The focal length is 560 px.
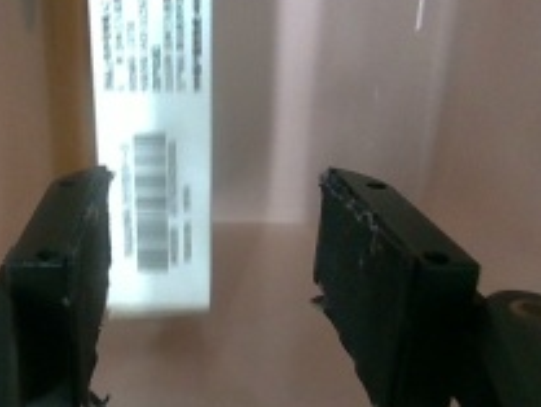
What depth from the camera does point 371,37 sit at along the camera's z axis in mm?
227

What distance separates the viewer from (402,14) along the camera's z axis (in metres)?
0.226

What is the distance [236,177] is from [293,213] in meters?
0.030

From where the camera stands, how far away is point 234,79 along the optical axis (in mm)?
225

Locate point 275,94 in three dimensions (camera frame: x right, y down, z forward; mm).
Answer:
(1, -44, 229)

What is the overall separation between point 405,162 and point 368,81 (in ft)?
0.124

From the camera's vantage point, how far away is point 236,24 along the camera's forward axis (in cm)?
21.8

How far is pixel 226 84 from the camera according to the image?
0.225m

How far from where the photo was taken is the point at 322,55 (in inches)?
8.92

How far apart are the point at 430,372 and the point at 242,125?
16.2cm

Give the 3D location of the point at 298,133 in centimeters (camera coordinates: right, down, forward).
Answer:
(1.0, -2.9, 23.6)

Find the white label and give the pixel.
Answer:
(151, 73)

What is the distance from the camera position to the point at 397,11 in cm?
22.5

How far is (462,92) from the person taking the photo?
0.232m
